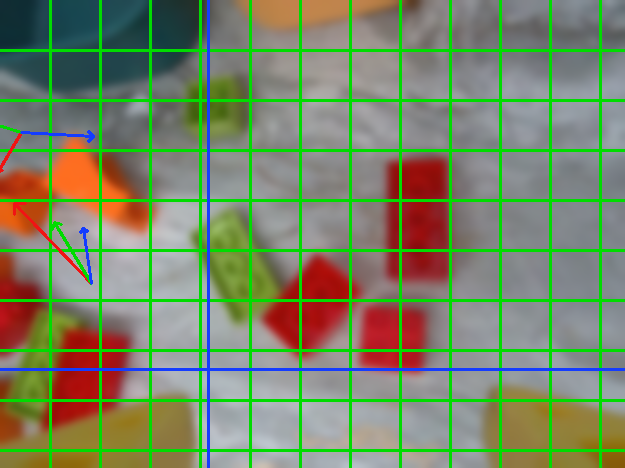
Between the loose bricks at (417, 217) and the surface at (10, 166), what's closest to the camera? The loose bricks at (417, 217).
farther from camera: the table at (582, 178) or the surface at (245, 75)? The surface at (245, 75).
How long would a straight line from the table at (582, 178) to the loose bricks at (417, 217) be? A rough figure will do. Around 0.09 m.
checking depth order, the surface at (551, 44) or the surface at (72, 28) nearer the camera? The surface at (551, 44).
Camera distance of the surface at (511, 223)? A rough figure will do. Around 0.26 m.
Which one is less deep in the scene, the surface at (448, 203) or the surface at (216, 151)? The surface at (448, 203).
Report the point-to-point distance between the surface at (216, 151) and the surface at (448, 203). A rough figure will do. Around 0.15 m.
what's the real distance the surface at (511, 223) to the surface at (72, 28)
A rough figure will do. Around 0.35 m.
